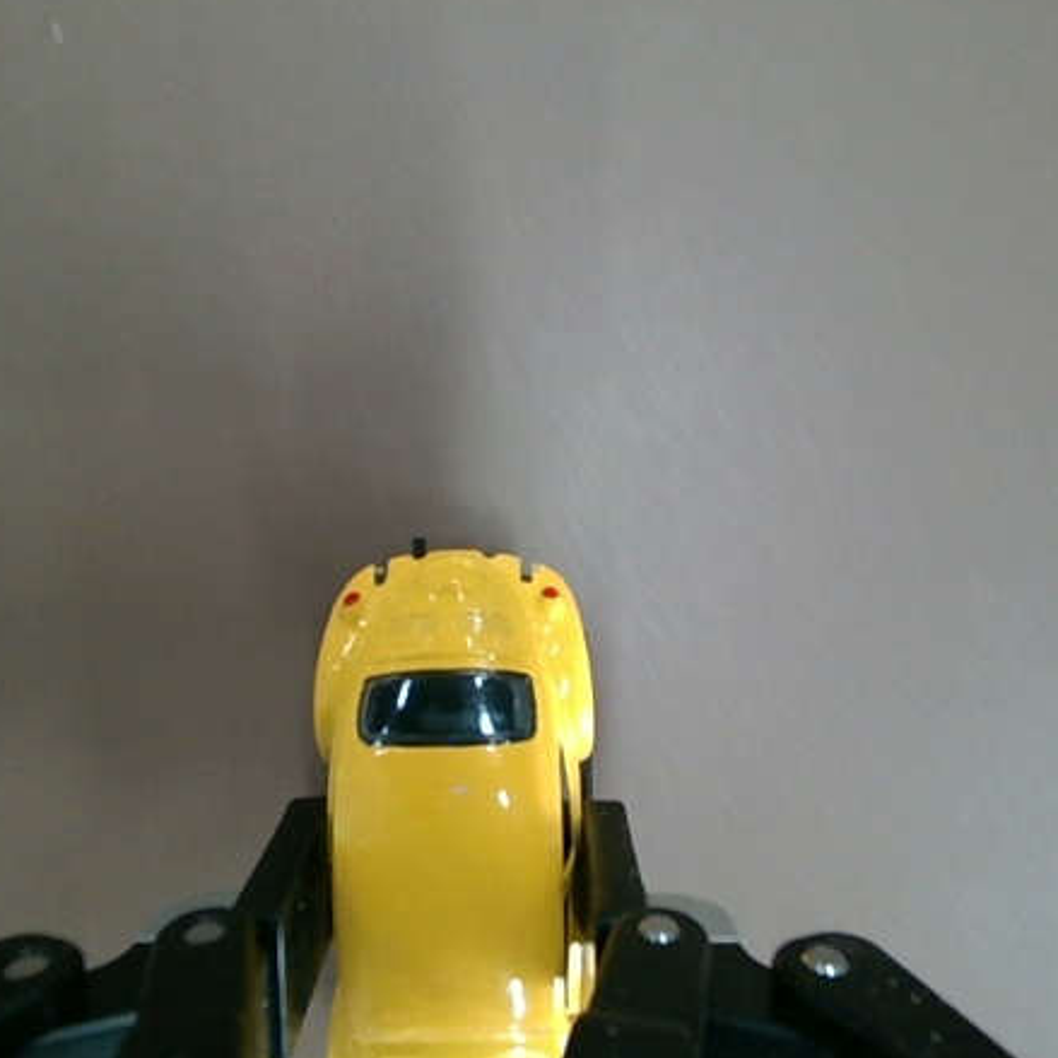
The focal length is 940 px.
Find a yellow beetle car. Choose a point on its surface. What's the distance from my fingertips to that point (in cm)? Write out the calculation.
Where the fingertips would meet: at (454, 850), depth ≈ 16.4 cm
Yellow beetle car: at (454, 668), depth ≈ 13.5 cm
Ahead = object depth - fingertip depth = 13.5 - 16.4 = -2.9 cm
Right of the fingertips ≈ 0.2 cm
Down from the fingertips ≈ -3.7 cm
Total distance = sqrt(ahead^2 + right^2 + down^2) = sqrt((-2.9)^2 + 0.2^2 + (-3.7)^2) = 4.7 cm
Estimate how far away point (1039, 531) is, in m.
0.200
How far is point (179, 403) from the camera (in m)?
0.184
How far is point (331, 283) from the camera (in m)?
0.185
